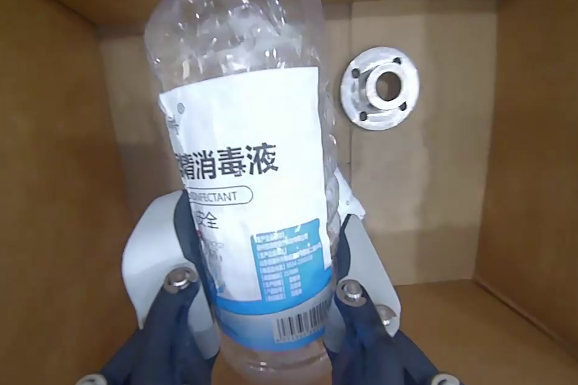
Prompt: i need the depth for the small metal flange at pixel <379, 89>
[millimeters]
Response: 213

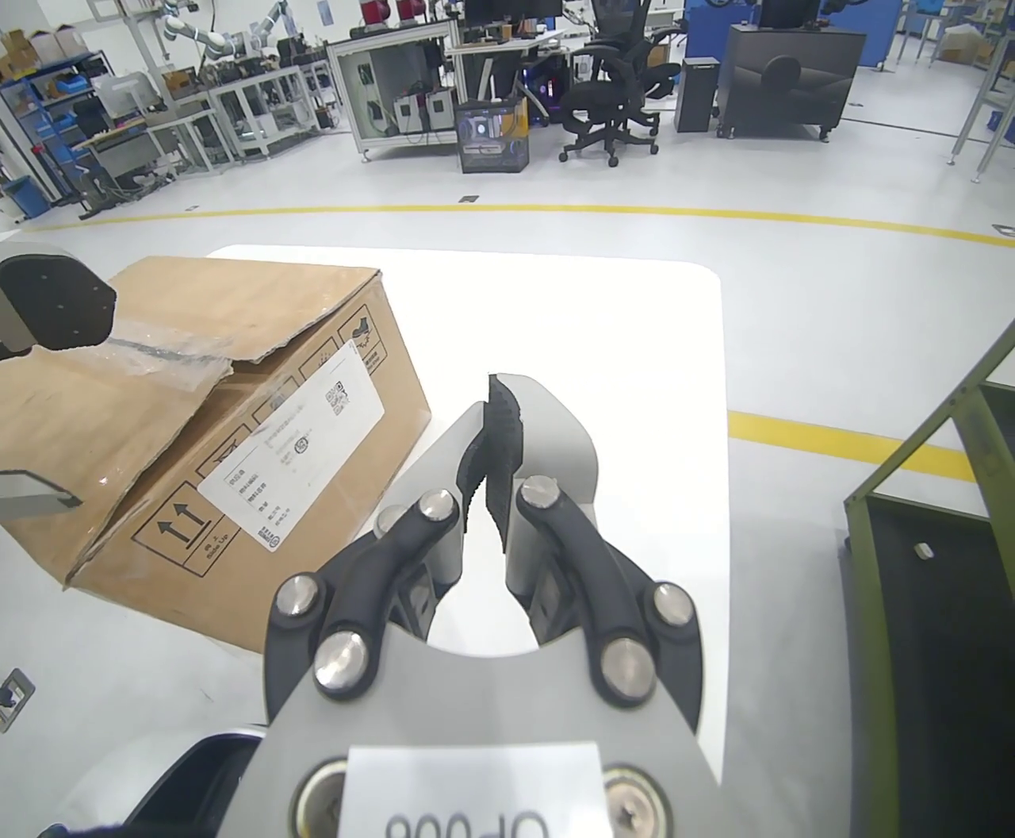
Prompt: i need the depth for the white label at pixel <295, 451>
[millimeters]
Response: 242

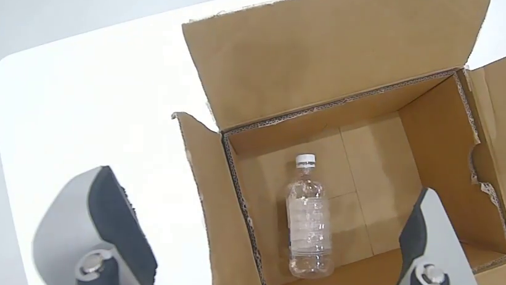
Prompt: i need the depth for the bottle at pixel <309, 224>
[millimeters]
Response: 431

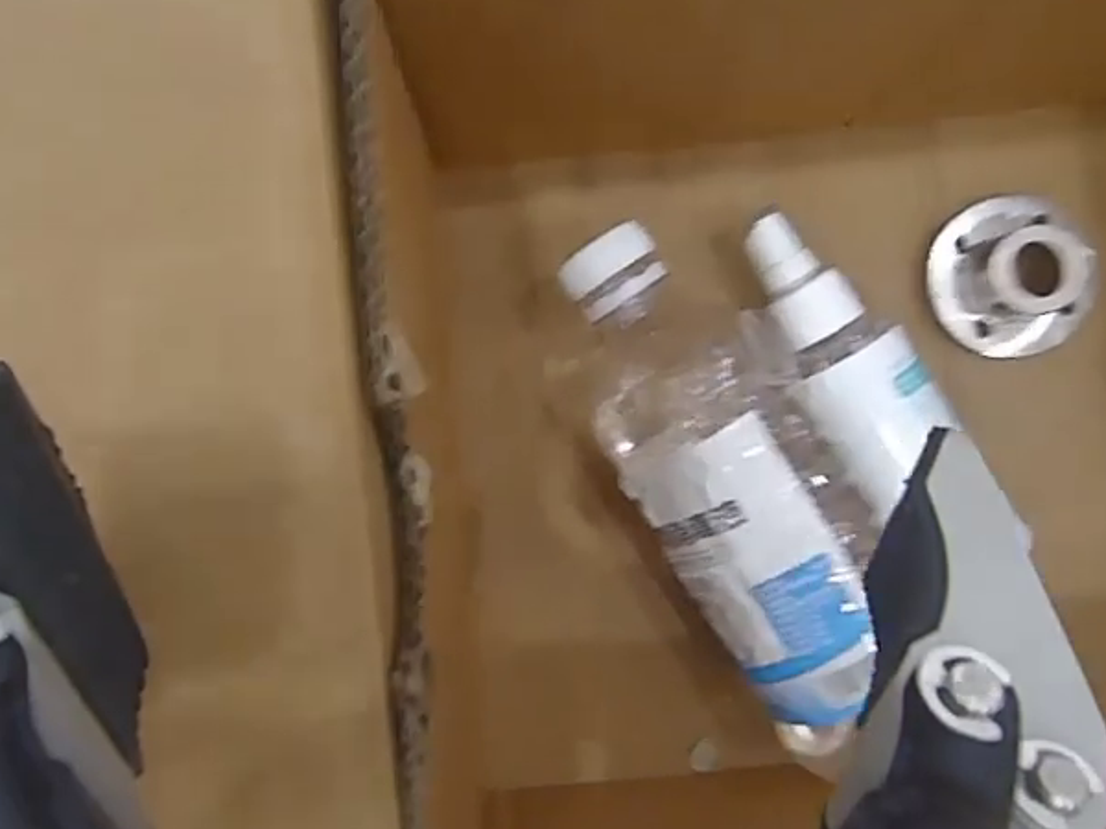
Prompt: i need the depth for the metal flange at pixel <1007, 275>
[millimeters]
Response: 295

